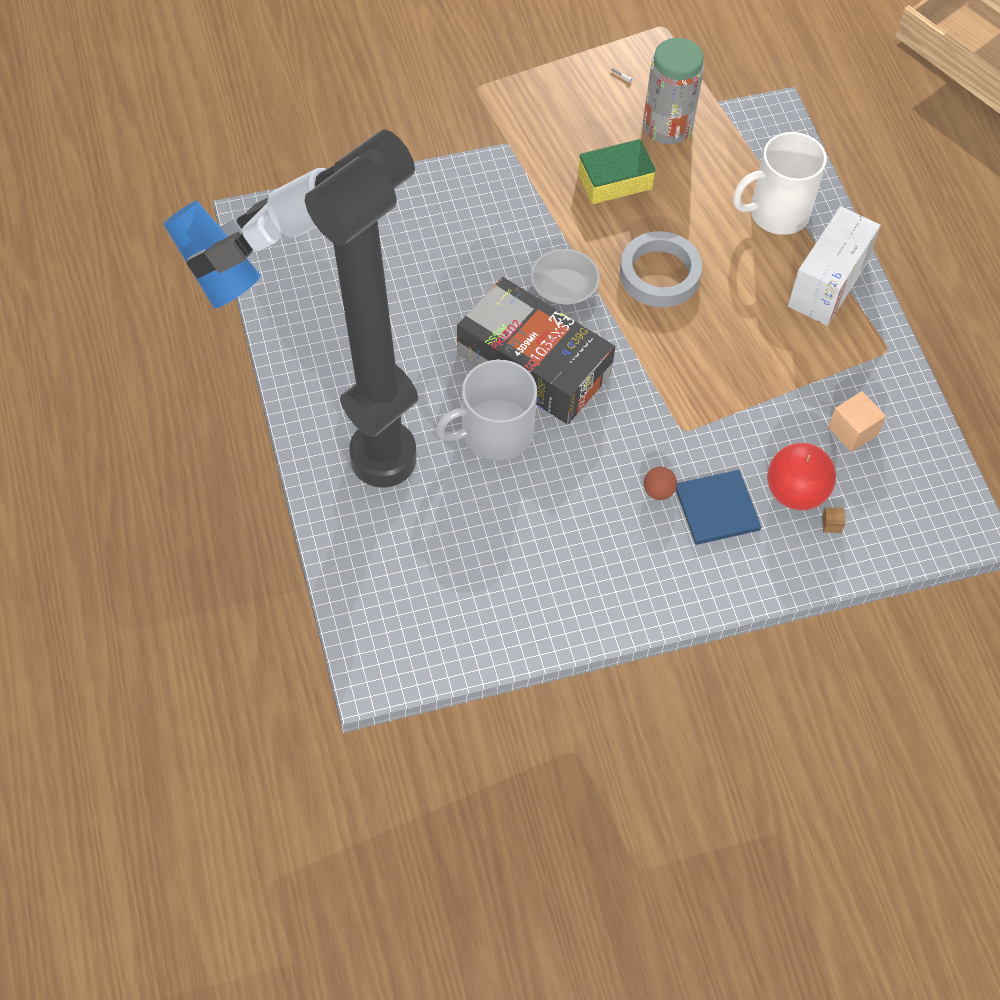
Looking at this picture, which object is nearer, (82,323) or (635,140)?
(635,140)

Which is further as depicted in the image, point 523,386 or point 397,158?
point 523,386

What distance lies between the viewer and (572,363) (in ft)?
6.564

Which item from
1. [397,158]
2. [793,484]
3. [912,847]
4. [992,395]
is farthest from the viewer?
[992,395]

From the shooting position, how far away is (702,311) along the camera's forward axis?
6.965 ft

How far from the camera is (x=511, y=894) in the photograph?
8.113 ft

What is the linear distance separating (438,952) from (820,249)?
1.146 meters

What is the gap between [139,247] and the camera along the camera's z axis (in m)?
3.046

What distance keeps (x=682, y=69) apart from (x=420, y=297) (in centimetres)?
44.9

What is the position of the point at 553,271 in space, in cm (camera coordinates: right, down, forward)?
(6.9, -29.5, 214.3)

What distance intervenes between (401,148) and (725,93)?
63.72 inches

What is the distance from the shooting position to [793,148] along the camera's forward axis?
2.154 metres

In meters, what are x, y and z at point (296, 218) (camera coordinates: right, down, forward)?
(-0.229, -0.316, 1.866)

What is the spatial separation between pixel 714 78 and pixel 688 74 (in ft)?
3.908

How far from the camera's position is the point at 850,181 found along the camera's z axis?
3164 millimetres

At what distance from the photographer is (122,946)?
2.421 metres

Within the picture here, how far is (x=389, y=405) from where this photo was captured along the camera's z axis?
6.096 ft
